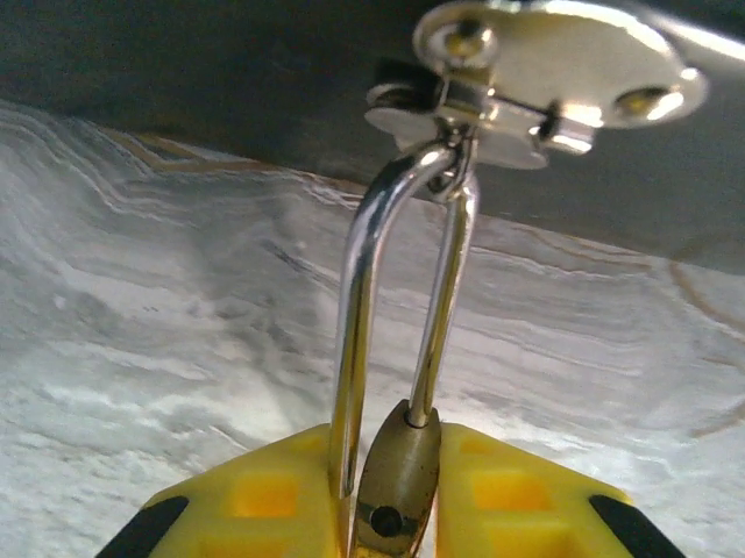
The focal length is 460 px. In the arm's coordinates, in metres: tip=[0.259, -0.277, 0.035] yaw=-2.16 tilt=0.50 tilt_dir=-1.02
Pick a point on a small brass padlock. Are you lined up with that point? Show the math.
Small brass padlock: pixel (398, 463)
Where the gripper would land: (384, 451)
Error right in the picture ≈ -0.002 m
Error up in the picture ≈ 0.005 m, after correcting for the viewing angle (in raw pixels, the point is below the landing spot)
Picture right, in the arm's axes = (cos(yaw), sin(yaw)) = (cos(-2.16), sin(-2.16)) = (-0.556, -0.831)
Picture up, in the arm's axes = (-sin(yaw), cos(yaw)) = (0.831, -0.556)
Move = error right · picture right + error up · picture up = -0.002 · (-0.556, -0.831) + 0.005 · (0.831, -0.556) = (0.005, -0.001) m
New position = tip + move = (0.259, -0.277) + (0.005, -0.001) = (0.264, -0.278) m
Length of the move = √(0.005² + (-0.001)²) = 0.005 m
Lined up (within 0.02 m)? 0.005 < 0.02, so yes
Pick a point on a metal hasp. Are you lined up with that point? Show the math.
Metal hasp: pixel (559, 81)
Where the gripper would land: (384, 451)
Error right in the picture ≈ 0.004 m
Error up in the picture ≈ 0.052 m
Picture right, in the arm's axes = (cos(yaw), sin(yaw)) = (cos(-2.16), sin(-2.16)) = (-0.556, -0.831)
Picture up, in the arm's axes = (-sin(yaw), cos(yaw)) = (0.831, -0.556)
Move = error right · picture right + error up · picture up = 0.004 · (-0.556, -0.831) + 0.052 · (0.831, -0.556) = (0.041, -0.032) m
New position = tip + move = (0.259, -0.277) + (0.041, -0.032) = (0.300, -0.309) m
Length of the move = √(0.041² + (-0.032)²) = 0.052 m
Lined up (within 0.02 m)? 0.052 ≥ 0.02, so no
